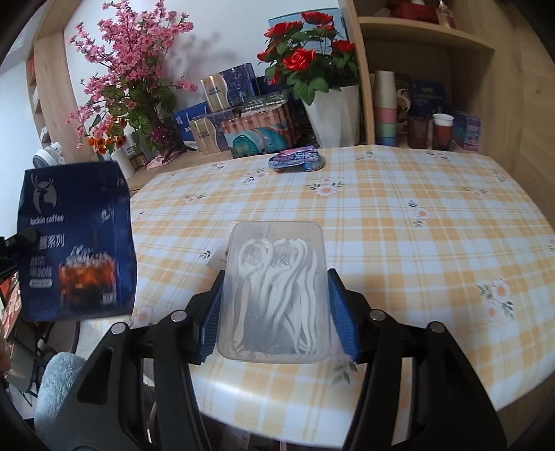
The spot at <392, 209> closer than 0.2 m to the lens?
no
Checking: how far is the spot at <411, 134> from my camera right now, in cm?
50.5 cm
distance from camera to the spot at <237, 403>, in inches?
5.7 in
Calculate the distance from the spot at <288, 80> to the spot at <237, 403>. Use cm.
61.7 cm
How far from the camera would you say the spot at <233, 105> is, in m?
0.733 m
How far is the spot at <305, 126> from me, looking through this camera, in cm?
73.1 cm
